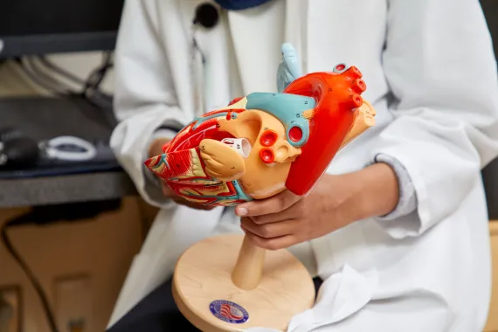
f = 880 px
Question: As seen in the photo, which lies farther from the camera: the anatomical heart model at pixel x=266, y=141 or the wooden stand post at pixel x=248, y=266?
Answer: The wooden stand post

Question: Before I go further, how long is the circular sticker on base at pixel x=229, y=312?
Answer: 1.9 inches

Question: how wide would u say the wooden stand post at pixel x=248, y=266 is
Answer: 1.4 inches

